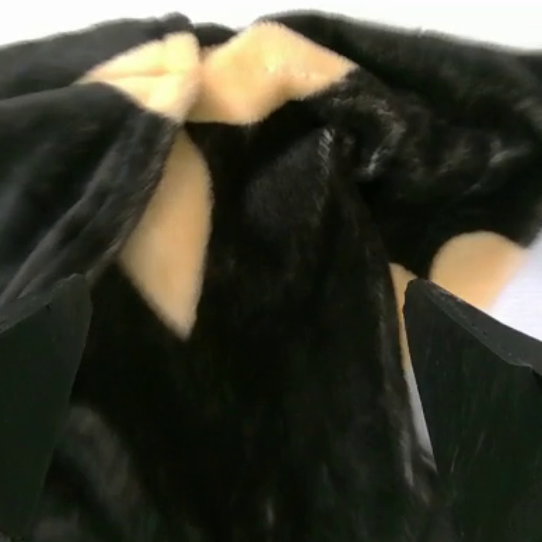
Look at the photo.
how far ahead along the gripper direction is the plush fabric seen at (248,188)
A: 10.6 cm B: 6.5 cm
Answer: B
